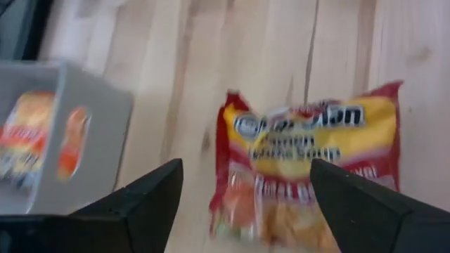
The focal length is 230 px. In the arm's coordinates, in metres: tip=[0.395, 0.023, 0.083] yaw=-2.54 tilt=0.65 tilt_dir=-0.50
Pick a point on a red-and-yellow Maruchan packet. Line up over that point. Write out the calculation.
Red-and-yellow Maruchan packet: at (341, 132)
Where the gripper would land: (272, 172)
Offset right in the picture ≈ 0.049 m
Offset up in the picture ≈ 0.023 m
Picture right, in the arm's axes = (cos(yaw), sin(yaw)) = (cos(-2.54), sin(-2.54)) = (-0.824, -0.566)
Picture up, in the arm's axes = (-sin(yaw), cos(yaw)) = (0.566, -0.824)
Move = offset right × picture right + offset up × picture up = 0.049 × (-0.824, -0.566) + 0.023 × (0.566, -0.824) = (-0.027, -0.047) m
Goal = tip + move = (0.395, 0.023) + (-0.027, -0.047) = (0.368, -0.024) m
Length of the move = √((-0.027)² + (-0.047)²) = 0.054 m
Lined up to begin with (within 0.02 m)? 0.054 ≥ 0.02, so no
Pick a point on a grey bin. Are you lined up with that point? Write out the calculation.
Grey bin: at (55, 196)
Where the gripper would land: (272, 172)
Offset right in the picture ≈ -0.161 m
Offset up in the picture ≈ -0.018 m
Picture right, in the arm's axes = (cos(yaw), sin(yaw)) = (cos(-2.54), sin(-2.54)) = (-0.824, -0.566)
Picture up, in the arm's axes = (-sin(yaw), cos(yaw)) = (0.566, -0.824)
Move = offset right × picture right + offset up × picture up = -0.161 × (-0.824, -0.566) + (-0.018) × (0.566, -0.824) = (0.122, 0.106) m
Goal = tip + move = (0.395, 0.023) + (0.122, 0.106) = (0.517, 0.129) m
Length of the move = √(0.122² + 0.106²) = 0.162 m
Lined up (within 0.02 m)? 0.162 ≥ 0.02, so no
